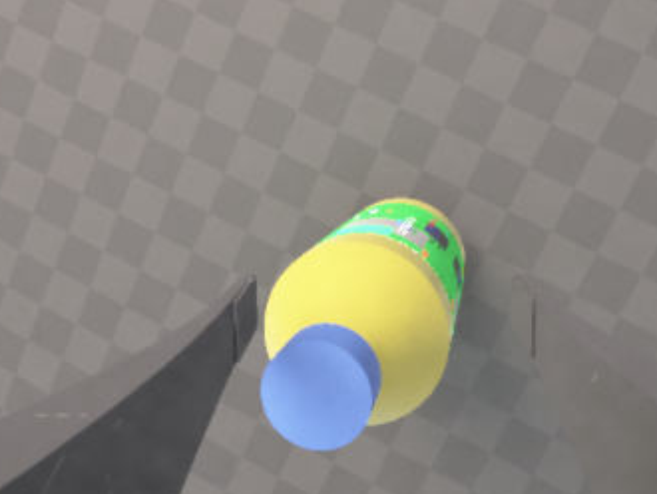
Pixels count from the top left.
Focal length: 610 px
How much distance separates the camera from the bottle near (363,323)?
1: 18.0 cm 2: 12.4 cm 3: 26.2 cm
1

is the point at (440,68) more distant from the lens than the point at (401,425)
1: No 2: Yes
1

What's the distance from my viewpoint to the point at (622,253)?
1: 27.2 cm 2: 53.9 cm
1

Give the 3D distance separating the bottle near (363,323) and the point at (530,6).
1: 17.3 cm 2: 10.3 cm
1

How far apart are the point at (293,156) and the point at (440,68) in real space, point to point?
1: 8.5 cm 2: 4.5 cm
1

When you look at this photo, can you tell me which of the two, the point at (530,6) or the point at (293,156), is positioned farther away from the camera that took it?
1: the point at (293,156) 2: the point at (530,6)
1

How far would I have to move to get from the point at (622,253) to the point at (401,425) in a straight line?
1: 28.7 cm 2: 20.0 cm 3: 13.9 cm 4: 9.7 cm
3

